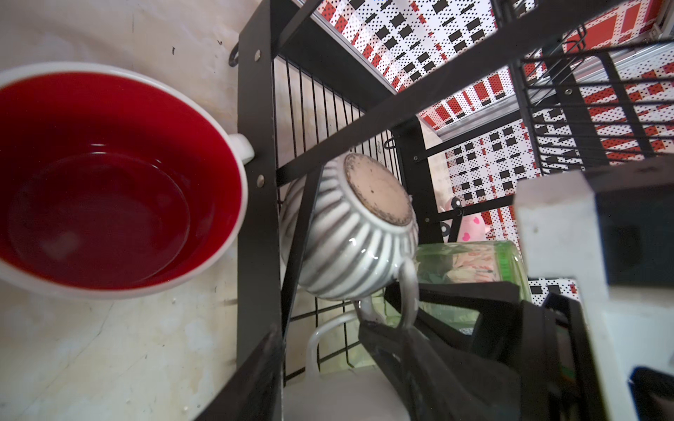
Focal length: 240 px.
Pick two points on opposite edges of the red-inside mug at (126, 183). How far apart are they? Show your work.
Actual size: about 8.0 cm
Opposite edges: (126, 70), (126, 297)
Apparent size = 297 - 70 = 227 px
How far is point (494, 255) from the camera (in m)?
0.18
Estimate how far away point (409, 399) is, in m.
0.09
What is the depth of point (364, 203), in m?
0.15
